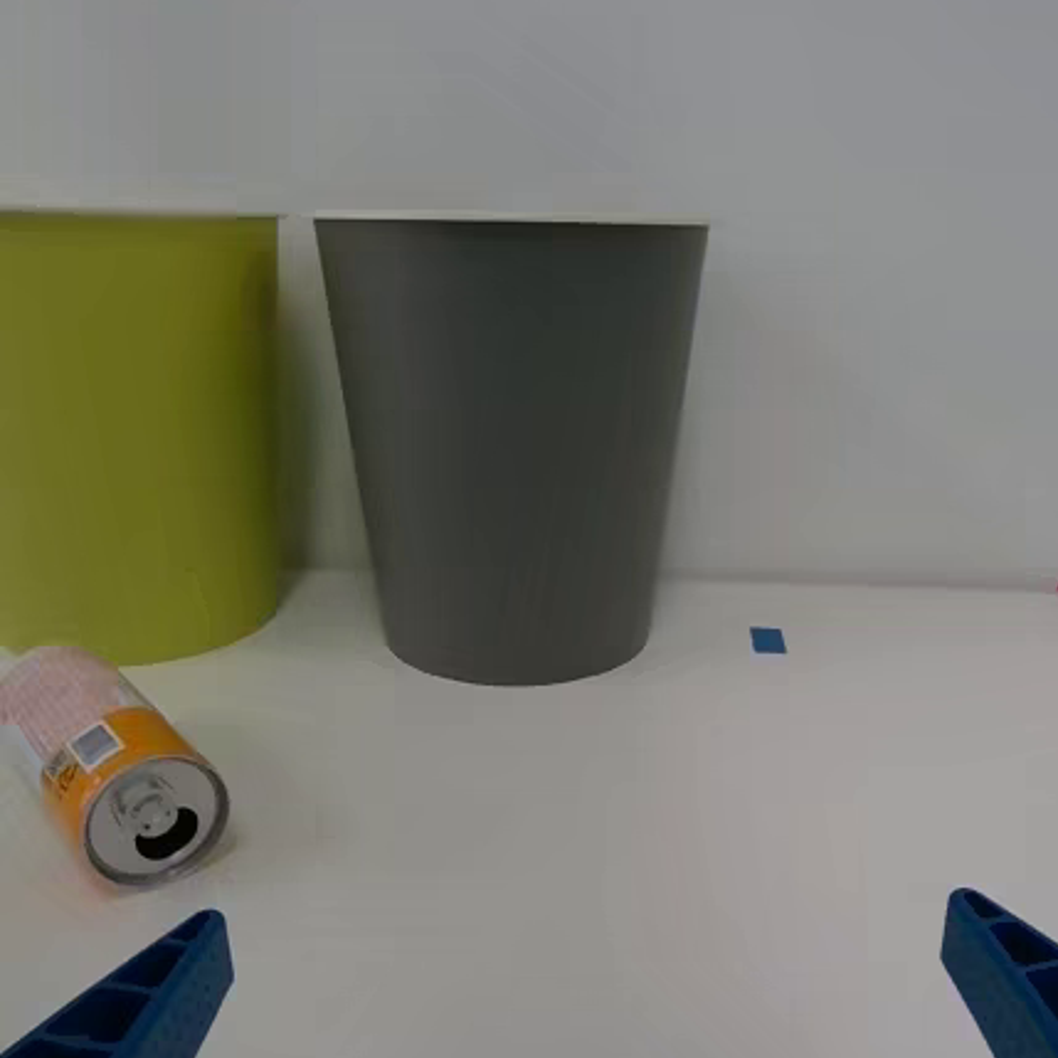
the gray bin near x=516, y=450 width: 16.8 cm
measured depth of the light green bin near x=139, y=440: 47.4 cm
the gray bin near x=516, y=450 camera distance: 45.3 cm
